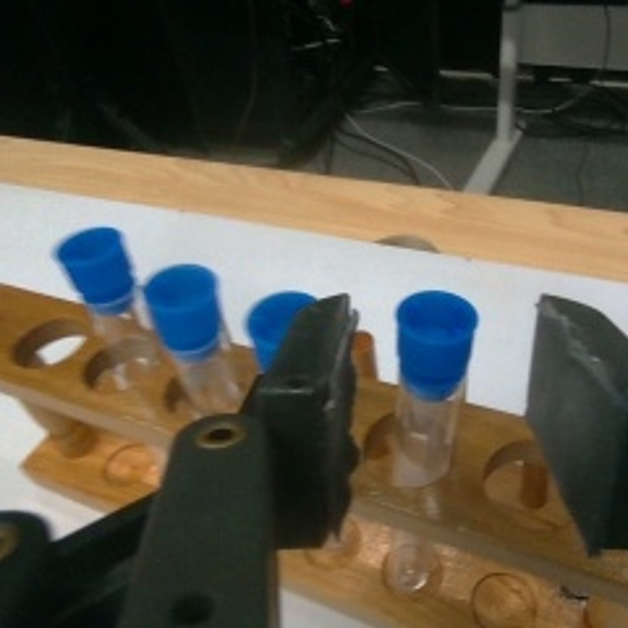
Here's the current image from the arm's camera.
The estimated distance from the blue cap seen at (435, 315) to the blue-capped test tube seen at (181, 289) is 2.3in.
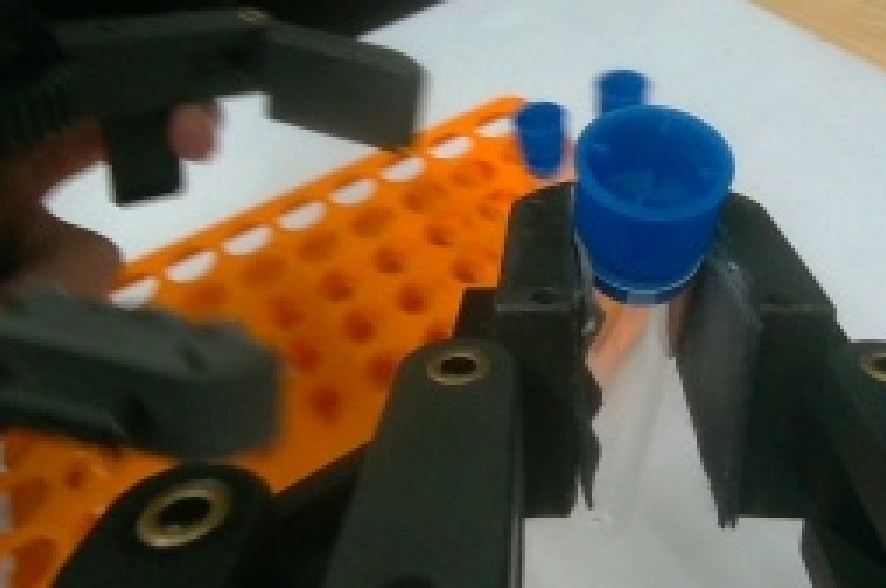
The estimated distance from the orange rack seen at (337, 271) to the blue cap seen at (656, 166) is 9.0in.
